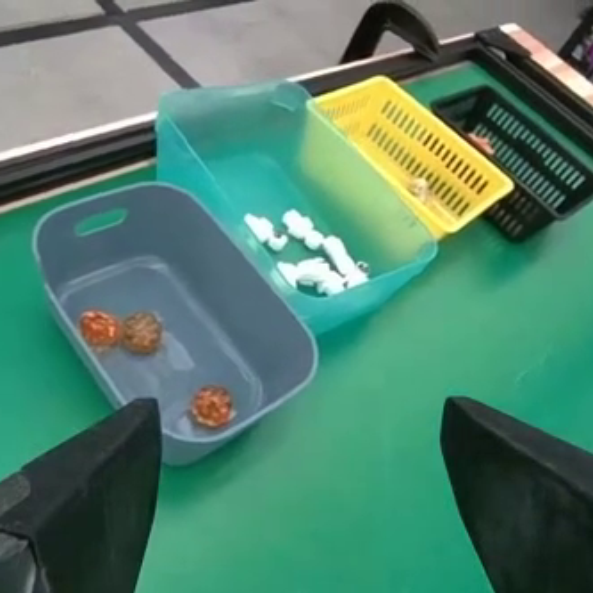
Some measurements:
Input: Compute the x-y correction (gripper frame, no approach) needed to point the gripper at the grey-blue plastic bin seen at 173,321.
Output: Left 5.9 centimeters, down 6.6 centimeters
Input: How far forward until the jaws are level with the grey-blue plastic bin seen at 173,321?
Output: 24.7 centimeters
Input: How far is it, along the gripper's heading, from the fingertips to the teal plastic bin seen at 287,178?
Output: 39.6 centimeters
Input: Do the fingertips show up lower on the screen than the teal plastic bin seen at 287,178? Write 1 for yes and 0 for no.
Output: 1
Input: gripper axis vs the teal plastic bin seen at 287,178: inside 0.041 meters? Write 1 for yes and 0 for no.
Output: 1
